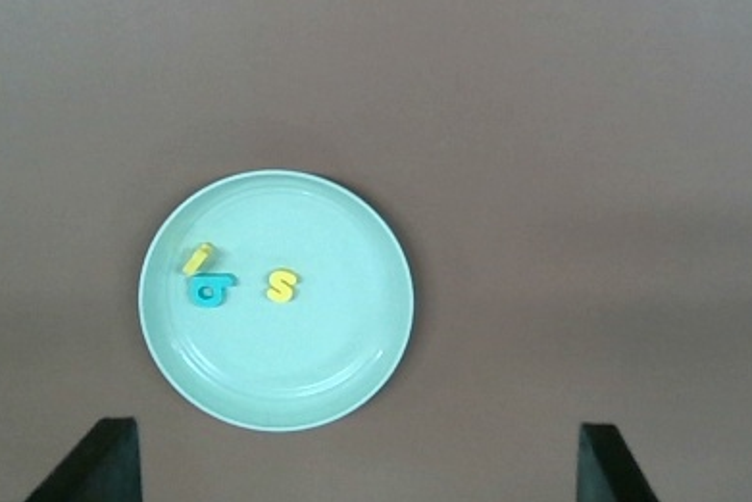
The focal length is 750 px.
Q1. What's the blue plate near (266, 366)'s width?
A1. Around 0.199 m

